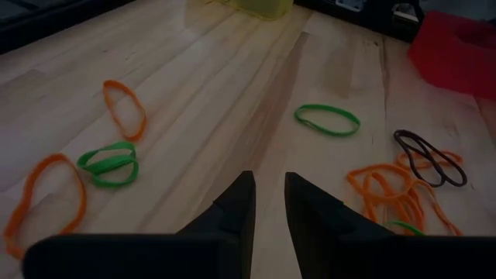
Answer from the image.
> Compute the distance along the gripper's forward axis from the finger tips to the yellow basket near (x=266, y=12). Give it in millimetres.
361
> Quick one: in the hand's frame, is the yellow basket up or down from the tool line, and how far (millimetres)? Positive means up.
+115
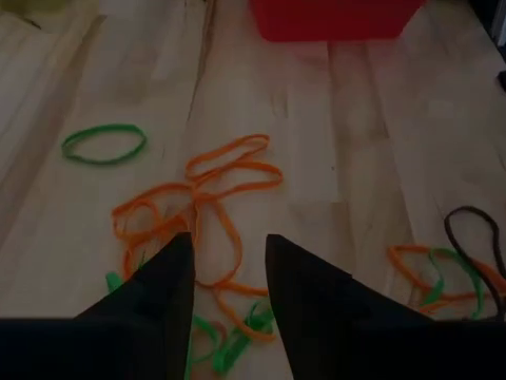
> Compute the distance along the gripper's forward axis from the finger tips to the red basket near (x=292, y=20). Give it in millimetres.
314
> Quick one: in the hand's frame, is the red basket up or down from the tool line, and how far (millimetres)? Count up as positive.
+106
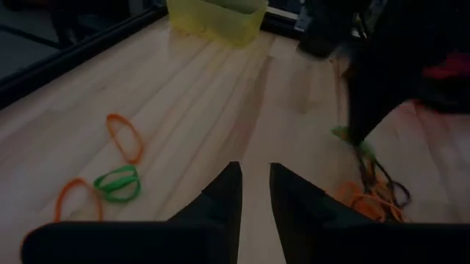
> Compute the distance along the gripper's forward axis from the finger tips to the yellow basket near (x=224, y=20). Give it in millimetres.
388
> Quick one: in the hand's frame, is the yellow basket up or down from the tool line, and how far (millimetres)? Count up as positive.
+103
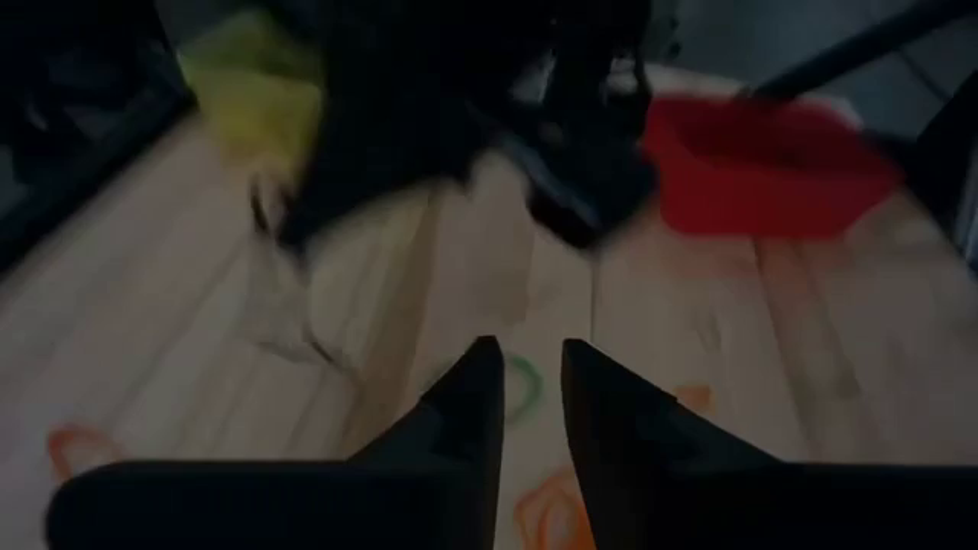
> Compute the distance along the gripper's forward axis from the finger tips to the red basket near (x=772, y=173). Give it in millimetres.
288
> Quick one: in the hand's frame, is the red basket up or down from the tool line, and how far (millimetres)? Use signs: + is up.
+3
